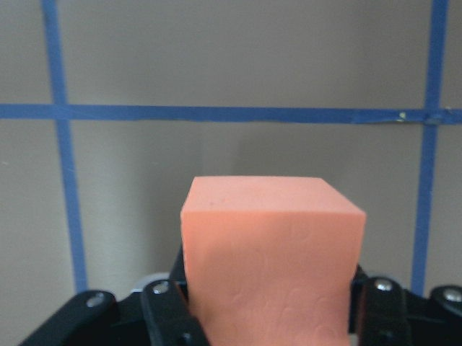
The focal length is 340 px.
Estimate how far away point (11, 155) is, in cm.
23.2
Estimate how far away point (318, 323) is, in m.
0.121
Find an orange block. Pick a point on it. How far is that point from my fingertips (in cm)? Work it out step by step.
Where the fingertips would meet: at (261, 253), depth ≈ 15.9 cm
Orange block: at (271, 243), depth ≈ 11.4 cm
Forward = object depth - fingertip depth = 11.4 - 15.9 = -4.5 cm
Right of the fingertips ≈ 0.0 cm
Down from the fingertips ≈ -1.4 cm
Total distance = √(forward² + right² + down²) = √((-4.5)² + 0.0² + (-1.4)²) = 4.7 cm
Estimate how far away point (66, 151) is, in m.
0.231
